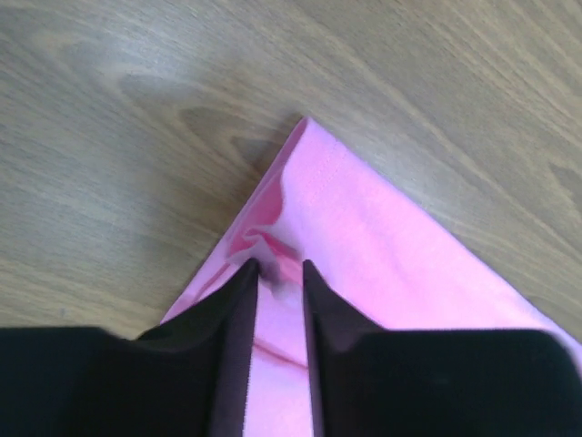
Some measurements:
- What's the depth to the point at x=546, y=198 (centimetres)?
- Approximately 21.2 cm.
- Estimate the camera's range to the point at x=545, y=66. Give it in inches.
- Approximately 7.3 in.
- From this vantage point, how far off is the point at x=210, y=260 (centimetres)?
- Approximately 17.0 cm.
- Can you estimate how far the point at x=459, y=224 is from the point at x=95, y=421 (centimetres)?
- Approximately 20.2 cm.
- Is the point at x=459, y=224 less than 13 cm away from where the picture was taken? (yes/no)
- No.
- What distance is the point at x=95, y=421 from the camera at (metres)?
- Approximately 0.037 m.
